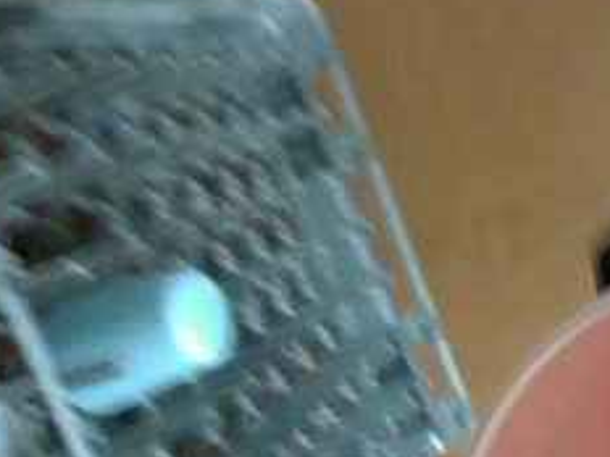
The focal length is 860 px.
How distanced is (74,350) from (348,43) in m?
0.575

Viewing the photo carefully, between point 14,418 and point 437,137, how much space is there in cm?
62.3

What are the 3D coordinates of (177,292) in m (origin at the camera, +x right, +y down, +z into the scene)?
(-0.067, 0.036, 0.492)

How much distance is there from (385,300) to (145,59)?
31.7cm

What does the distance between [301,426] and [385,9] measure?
1.570 ft

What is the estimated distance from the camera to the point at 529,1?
34.66 inches

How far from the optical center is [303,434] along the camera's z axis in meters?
0.695

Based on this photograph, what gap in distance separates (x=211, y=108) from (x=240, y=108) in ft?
0.149

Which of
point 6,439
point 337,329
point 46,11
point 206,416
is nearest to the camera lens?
point 6,439

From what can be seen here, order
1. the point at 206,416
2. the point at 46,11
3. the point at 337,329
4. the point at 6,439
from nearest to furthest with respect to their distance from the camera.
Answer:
the point at 6,439 < the point at 46,11 < the point at 206,416 < the point at 337,329

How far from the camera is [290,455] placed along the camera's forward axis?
0.672 meters

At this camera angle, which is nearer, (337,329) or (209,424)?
(209,424)

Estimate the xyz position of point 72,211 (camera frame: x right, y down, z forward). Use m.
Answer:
(-0.142, -0.010, 0.580)

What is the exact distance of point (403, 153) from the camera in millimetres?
967

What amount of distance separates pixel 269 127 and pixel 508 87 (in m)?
0.270

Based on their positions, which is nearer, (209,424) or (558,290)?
(209,424)

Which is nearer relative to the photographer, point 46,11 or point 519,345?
point 46,11

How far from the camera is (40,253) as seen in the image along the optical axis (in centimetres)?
54.8

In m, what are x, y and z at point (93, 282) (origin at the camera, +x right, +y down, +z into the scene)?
(-0.124, 0.034, 0.554)

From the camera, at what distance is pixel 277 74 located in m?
0.828

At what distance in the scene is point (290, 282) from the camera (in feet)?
2.562

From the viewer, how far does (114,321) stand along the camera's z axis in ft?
1.603

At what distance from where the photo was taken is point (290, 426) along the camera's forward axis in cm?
68.5
